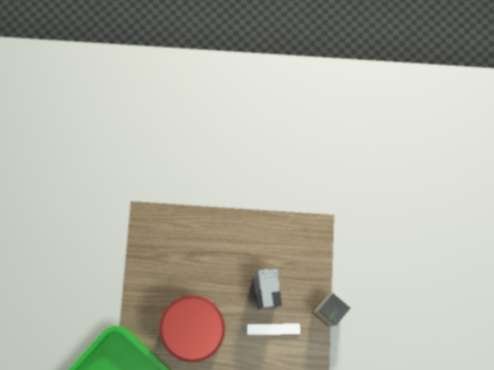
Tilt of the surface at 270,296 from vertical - 90 deg
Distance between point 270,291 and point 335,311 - 83mm
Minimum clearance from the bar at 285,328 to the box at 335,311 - 22mm
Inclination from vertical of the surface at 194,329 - 90 deg
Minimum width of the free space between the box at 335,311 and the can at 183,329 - 113mm
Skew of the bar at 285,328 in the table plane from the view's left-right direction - 2 deg
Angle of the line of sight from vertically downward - 13 deg
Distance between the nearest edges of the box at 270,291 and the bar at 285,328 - 18mm
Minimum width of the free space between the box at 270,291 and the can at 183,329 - 47mm
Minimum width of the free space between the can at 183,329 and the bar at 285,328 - 30mm
